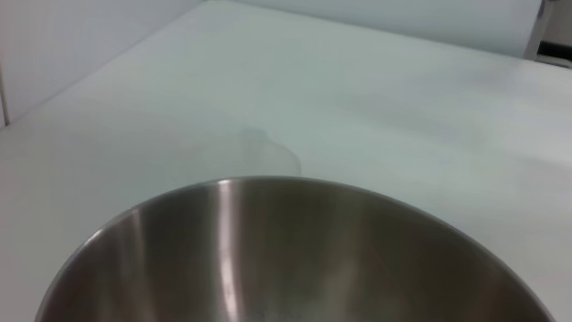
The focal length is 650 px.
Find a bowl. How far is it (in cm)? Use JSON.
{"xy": [160, 266], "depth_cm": 34.4}
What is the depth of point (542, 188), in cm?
52.9
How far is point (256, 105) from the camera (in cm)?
62.5
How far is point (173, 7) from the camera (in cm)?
78.1
